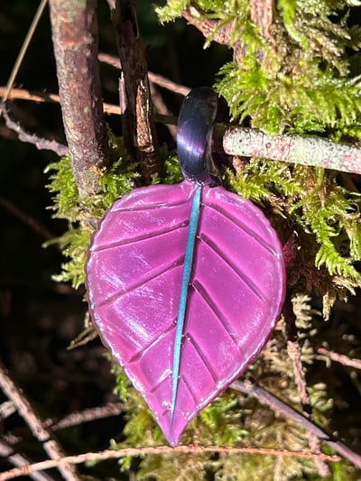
Query: Need to know how much deeper the thin stick at (151,76) is than the purple leaf pendant at (184,292). (Unit: cm) Reply in plain English.
Result: Around 3.4 cm, I think.
Query: The teal stripe — depth, in cm? Reply in plain English.
Result: I'd say 13.9 cm.
Query: How far is the bare twig at (300,377) from where the picture was taken, in cm? Reply in plain English.
Result: I'd say 16.5 cm.
Query: Can you estimate how far the purple leaf pendant at (184,292) is from the thin stick at (151,76), in cm? Reply in plain English.
Result: About 5.2 cm apart.
Query: Depth reading at pixel (159,254), in cm? Reply in plain English.
Result: The depth is 14.0 cm.
Query: Taking 24 cm as the threshold, is pixel (190,252) beyond it from the camera? Yes or no?
Result: No
Query: How far does the bare twig at (300,377) sit from the teal stripe at (185,293), in cm? Reply in plain English.
Result: approx 3.7 cm
